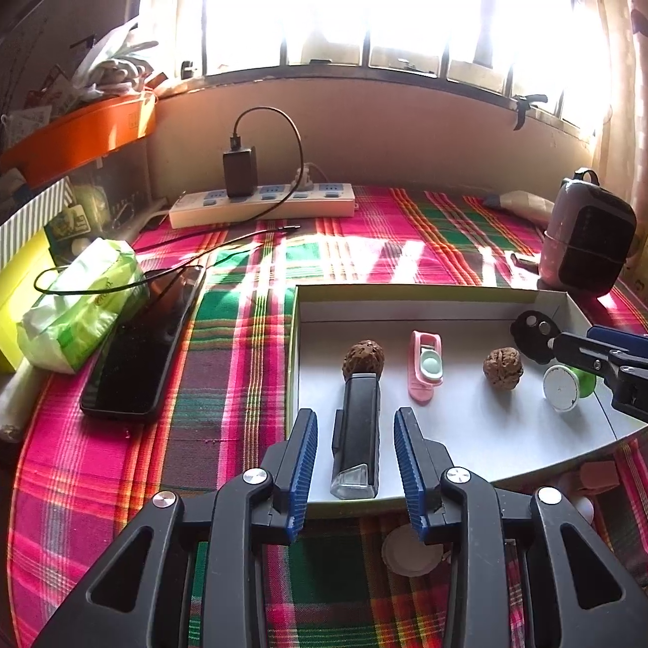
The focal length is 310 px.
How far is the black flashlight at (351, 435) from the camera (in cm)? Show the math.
Physical size ≈ 2.3 cm
Opposite edges: (333, 435), (379, 436)
Apparent size = √((379 − 333)² + (436 − 435)²) = 46 px
Depth = focal length × physical size ÷ apparent size = 310 × 2.3 ÷ 46 = 15.5 cm
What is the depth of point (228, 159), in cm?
31.9
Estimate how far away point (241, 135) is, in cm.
41.3
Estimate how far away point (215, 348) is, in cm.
21.0
